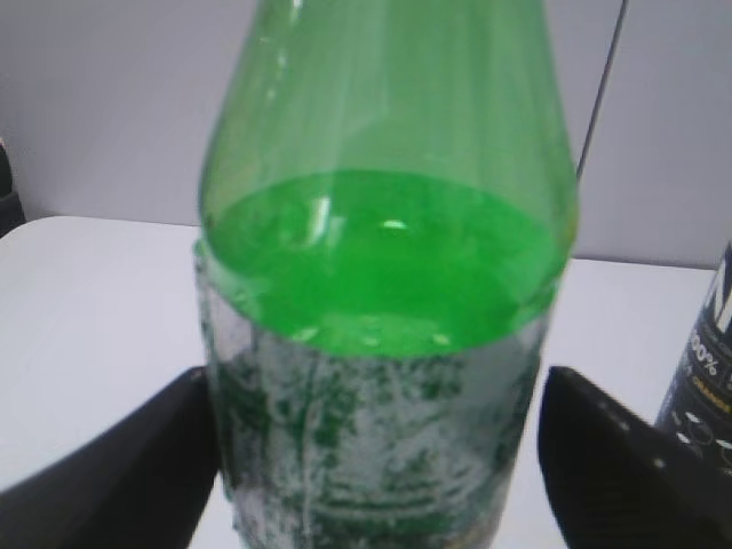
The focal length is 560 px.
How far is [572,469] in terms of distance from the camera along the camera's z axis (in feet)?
0.34

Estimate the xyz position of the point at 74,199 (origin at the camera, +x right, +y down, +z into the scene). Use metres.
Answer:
(-0.212, -0.043, 0.408)

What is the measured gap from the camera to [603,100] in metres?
0.36

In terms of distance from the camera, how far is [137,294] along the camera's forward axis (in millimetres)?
326

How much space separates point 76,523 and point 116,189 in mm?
378

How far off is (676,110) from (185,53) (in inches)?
12.36

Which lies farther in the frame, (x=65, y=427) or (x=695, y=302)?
(x=695, y=302)

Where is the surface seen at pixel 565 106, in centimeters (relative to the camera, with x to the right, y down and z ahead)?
(12.6, -9.8, 36.2)

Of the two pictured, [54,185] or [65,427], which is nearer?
[65,427]

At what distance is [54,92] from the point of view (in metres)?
0.38

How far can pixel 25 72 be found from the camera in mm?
371

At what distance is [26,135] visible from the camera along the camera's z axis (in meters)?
0.39

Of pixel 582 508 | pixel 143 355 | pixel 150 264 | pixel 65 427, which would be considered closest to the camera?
pixel 582 508

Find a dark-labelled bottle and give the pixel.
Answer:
(705, 367)

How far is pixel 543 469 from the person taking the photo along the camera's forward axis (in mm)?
118

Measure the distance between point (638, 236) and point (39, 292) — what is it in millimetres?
388

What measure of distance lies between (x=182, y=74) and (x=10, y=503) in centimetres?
34.4

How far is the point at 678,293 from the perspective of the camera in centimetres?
37.3
